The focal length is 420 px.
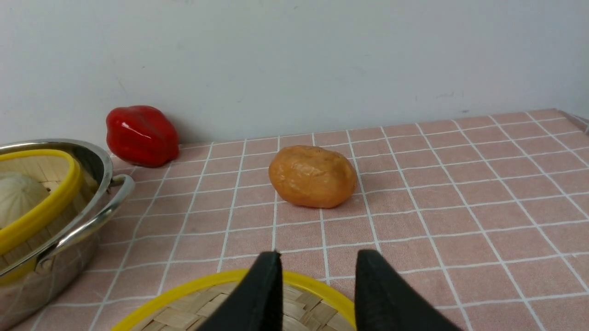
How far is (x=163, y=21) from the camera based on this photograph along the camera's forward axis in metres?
0.480

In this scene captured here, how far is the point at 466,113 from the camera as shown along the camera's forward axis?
542 mm

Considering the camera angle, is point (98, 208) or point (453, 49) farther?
point (453, 49)

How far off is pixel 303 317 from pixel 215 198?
0.665 ft

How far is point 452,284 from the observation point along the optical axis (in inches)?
12.16

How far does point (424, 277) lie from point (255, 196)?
18.9 cm

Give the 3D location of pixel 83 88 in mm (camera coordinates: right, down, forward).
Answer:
(-277, -106, 527)

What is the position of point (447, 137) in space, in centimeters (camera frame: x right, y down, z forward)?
(17.4, -4.3, 50.2)

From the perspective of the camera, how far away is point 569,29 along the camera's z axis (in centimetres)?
48.1

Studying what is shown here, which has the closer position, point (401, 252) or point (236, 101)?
point (401, 252)

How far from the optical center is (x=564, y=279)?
0.983ft

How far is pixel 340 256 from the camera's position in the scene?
1.130 ft

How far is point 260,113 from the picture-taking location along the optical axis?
0.545m

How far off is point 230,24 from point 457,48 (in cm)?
26.6

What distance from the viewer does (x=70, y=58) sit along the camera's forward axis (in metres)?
0.506

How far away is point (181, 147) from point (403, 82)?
0.299m

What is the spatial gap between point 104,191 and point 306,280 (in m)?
0.169

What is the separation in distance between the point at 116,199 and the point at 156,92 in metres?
0.258

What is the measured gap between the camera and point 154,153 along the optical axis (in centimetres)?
49.1

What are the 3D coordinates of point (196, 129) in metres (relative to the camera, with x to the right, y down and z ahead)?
(-0.143, -0.058, 0.559)

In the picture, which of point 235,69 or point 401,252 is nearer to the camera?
point 401,252
